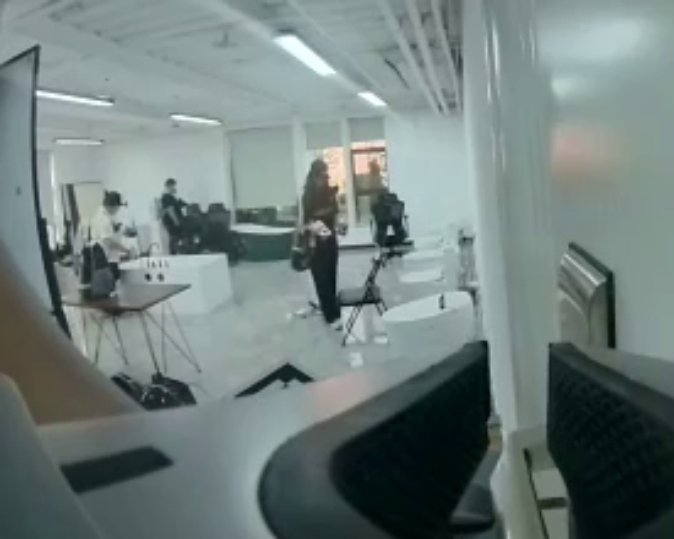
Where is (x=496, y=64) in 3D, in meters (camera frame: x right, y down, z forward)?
(0.141, -0.197, 0.298)

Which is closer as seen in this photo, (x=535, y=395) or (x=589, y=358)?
(x=589, y=358)

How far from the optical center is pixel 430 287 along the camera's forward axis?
12.003ft

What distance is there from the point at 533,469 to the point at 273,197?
4.608m

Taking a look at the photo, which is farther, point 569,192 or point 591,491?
point 569,192

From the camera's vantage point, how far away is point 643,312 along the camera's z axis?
0.118m

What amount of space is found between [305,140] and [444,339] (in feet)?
8.888

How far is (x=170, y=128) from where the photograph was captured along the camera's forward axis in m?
4.536

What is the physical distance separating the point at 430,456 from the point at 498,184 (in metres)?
0.318

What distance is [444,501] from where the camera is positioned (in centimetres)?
9.9

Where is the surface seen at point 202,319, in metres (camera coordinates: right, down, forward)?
(-1.498, 0.573, 4.522)

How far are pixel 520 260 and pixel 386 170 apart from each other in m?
4.000

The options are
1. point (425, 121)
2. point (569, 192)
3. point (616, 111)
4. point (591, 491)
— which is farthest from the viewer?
point (425, 121)

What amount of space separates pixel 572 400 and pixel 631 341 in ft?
0.267

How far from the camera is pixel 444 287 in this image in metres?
3.570

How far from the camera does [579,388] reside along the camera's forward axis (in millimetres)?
82

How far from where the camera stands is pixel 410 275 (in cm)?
380.3

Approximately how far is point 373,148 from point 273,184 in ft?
4.204

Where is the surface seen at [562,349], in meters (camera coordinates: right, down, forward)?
(0.060, 0.026, 0.093)

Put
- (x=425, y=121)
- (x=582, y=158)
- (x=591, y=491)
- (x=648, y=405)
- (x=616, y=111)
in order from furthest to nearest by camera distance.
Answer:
(x=425, y=121), (x=582, y=158), (x=616, y=111), (x=591, y=491), (x=648, y=405)

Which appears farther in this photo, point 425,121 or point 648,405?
point 425,121

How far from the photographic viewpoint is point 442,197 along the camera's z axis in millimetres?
4106

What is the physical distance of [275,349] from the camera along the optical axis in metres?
3.659
